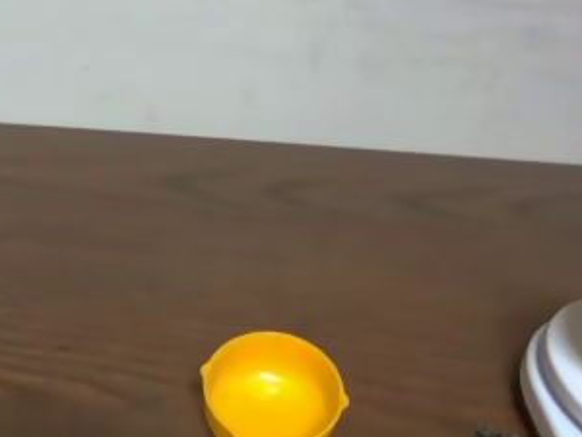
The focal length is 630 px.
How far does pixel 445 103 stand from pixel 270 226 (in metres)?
0.231

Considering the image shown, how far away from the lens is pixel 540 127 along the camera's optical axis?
0.639 meters

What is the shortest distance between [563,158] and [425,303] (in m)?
0.309

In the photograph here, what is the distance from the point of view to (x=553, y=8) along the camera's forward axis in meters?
0.583

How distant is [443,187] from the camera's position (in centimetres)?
58.2

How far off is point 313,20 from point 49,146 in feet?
0.846

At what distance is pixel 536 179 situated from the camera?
0.619m

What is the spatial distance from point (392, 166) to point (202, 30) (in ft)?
0.692

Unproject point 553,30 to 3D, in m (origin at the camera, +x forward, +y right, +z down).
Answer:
(0.592, 0.217, -0.158)

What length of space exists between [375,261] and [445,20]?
23.9cm

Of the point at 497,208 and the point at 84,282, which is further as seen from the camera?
the point at 497,208

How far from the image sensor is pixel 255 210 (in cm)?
49.9

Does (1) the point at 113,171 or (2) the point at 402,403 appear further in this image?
(1) the point at 113,171

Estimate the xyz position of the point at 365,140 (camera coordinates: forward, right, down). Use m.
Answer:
(0.627, 0.067, -0.073)

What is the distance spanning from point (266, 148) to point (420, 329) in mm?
265

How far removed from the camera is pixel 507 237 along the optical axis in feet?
1.692

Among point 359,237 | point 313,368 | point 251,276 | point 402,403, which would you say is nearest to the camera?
point 313,368

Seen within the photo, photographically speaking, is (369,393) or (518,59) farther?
(518,59)

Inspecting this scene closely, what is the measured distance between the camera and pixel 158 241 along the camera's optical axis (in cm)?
44.2

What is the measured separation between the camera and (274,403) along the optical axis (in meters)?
0.310

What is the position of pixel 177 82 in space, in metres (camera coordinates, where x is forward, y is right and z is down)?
(0.575, -0.105, -0.124)

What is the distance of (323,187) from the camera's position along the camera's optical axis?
552 millimetres

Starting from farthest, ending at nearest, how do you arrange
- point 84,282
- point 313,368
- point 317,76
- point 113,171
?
point 317,76, point 113,171, point 84,282, point 313,368
